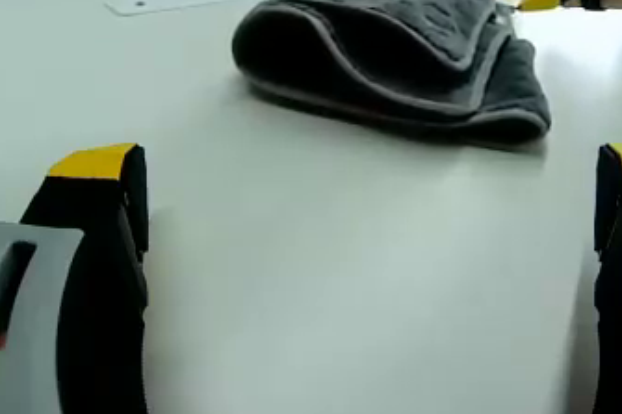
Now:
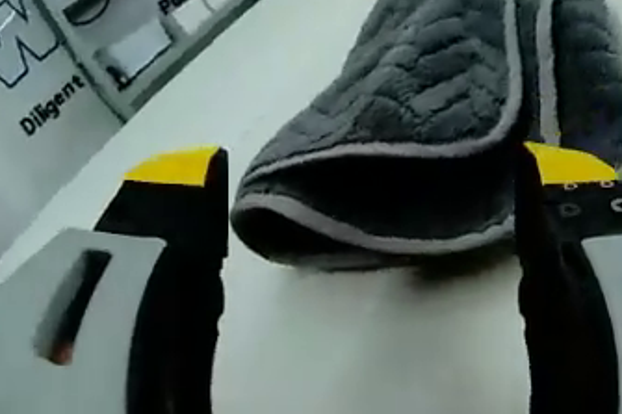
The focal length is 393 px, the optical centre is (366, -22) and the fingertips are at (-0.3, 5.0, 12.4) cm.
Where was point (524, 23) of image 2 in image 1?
[485, 36]
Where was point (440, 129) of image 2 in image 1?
[434, 39]
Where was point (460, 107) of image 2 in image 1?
[443, 38]
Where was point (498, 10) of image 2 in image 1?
[472, 22]
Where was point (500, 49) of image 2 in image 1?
[466, 37]
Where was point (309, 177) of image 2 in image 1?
[339, 17]
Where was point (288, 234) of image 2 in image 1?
[291, 49]
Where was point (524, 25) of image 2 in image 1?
[484, 37]
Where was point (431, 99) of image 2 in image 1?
[430, 26]
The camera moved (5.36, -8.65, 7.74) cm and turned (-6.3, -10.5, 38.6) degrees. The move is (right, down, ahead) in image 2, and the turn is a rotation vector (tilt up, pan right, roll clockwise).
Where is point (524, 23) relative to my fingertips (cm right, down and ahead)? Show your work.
Match in image 1: (485, 36)
Lens distortion: small
With the camera's turn undone = (485, 36) rotated by (6.3, 10.5, -38.6) degrees = (561, -120)
Parallax in y = -120 - 23 = -143 px
Pixels from centre = -120 - (-22) = -98 px
Depth = (focal length * move down - pixels from centre * move ahead) / parallax = (393 * (-8.65) - (-98) * 7.74) / (-143) = (-3399.45 - (-758.52)) / (-143) = -2640.93 / (-143) = 18.5 cm
Right of the camera ≈ 7.9 cm
Down from the camera ≈ 2.2 cm
From the fingertips = (right, down, depth) - fingertips = (7.9, 2.2, 18.5) - (-0.3, 5.0, 12.4) = (8.2, -2.8, 6.1) cm
Would the fingertips close on that exact spot? no
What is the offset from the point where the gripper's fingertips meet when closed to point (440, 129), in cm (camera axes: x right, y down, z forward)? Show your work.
Match in image 1: (434, 39)
Lens distortion: small
With the camera's turn undone = (434, 39) rotated by (6.3, 10.5, -38.6) degrees = (516, -82)
Parallax in y = -82 - 129 = -211 px
Pixels from centre = -82 - (-22) = -60 px
Depth = (focal length * move down - pixels from centre * move ahead) / parallax = (393 * (-8.65) - (-60) * 7.74) / (-211) = (-3399.45 - (-464.4)) / (-211) = -2935.05 / (-211) = 13.9 cm
Right of the camera ≈ 2.8 cm
Down from the camera ≈ 5.7 cm
From the fingertips = (right, down, depth) - fingertips = (2.8, 5.7, 13.9) - (-0.3, 5.0, 12.4) = (3.1, 0.7, 1.5) cm
Would the fingertips close on that exact spot? maybe
